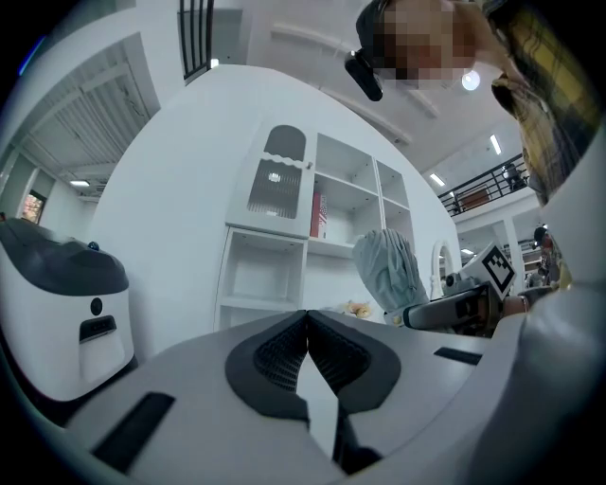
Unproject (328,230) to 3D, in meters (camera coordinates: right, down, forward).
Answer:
(0.146, -0.066, 0.846)

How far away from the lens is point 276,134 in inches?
23.20

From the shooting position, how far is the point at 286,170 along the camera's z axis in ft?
1.814

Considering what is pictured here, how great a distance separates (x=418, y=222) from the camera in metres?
1.191

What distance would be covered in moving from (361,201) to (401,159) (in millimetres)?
1363

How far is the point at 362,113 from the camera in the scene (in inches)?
122.84

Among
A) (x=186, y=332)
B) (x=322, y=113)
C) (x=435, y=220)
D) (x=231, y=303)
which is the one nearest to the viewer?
(x=231, y=303)

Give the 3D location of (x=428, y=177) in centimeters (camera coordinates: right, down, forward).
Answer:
(406.9, -209.4, 354.9)

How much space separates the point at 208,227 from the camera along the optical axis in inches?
25.20

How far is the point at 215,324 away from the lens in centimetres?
36.0

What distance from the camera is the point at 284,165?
557 mm

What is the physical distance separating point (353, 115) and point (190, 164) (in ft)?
5.963

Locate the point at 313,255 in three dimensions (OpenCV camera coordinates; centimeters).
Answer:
(5.6, 7.5, 78.1)

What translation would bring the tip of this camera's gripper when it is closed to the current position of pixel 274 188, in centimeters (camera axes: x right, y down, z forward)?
(-12.1, -25.8, 41.0)

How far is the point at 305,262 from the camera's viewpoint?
19.79 inches

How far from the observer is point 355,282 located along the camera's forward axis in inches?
32.53

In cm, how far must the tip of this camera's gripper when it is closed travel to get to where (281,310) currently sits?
39.6

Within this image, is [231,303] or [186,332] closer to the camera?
[231,303]

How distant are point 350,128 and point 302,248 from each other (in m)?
1.478

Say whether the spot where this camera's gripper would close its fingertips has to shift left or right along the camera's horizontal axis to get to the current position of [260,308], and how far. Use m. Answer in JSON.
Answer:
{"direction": "left", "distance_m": 0.147}

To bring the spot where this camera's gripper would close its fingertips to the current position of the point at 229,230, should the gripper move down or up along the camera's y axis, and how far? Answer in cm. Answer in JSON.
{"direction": "up", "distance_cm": 9.0}

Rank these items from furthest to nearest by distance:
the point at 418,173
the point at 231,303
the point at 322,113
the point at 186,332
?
1. the point at 418,173
2. the point at 322,113
3. the point at 186,332
4. the point at 231,303

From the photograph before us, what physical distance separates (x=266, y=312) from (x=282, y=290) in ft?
0.434

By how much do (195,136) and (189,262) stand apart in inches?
33.66

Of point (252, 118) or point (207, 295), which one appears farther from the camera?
point (252, 118)

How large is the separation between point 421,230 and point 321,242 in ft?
4.164

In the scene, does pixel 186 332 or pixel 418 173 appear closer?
pixel 186 332
